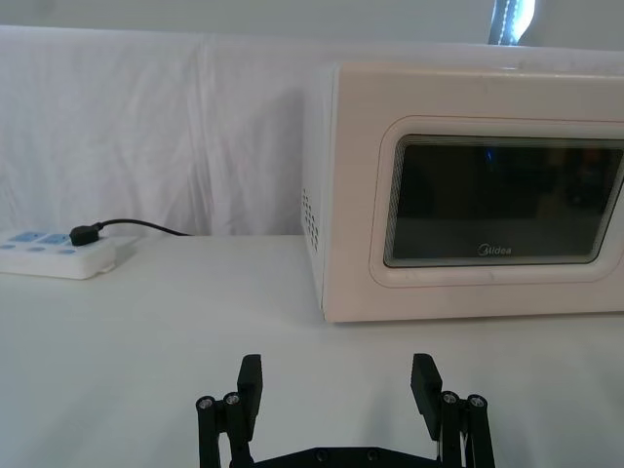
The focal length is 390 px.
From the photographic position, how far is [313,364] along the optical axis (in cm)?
34.9

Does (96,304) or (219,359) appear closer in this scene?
(219,359)

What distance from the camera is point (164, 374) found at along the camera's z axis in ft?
1.082

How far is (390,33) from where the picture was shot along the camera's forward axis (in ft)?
2.705

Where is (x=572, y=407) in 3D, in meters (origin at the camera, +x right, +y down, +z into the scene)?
(0.209, 0.141, 0.311)

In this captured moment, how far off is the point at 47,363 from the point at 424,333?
354 millimetres

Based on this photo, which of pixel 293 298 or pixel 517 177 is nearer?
pixel 517 177

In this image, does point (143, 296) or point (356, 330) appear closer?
point (356, 330)

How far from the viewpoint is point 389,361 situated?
14.03 inches

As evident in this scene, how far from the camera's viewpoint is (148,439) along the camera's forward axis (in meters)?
0.270

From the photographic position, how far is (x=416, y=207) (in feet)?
1.176

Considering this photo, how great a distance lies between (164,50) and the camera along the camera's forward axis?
0.588 metres

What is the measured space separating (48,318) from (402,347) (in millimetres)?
366

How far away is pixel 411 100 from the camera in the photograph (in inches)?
12.16

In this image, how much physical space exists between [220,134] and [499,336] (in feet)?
1.644

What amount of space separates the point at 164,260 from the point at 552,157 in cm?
48.4

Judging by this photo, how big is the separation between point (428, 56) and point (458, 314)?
440 mm

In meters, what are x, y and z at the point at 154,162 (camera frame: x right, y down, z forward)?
(-0.268, -0.119, 0.642)

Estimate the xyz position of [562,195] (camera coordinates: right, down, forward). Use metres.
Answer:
(0.244, -0.038, 0.379)

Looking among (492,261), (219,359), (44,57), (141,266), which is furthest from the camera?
(44,57)

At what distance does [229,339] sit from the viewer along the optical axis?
14.94 inches

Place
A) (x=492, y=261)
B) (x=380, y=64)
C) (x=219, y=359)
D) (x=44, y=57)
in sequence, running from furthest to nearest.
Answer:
(x=44, y=57), (x=492, y=261), (x=219, y=359), (x=380, y=64)

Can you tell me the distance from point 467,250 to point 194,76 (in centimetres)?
48.3
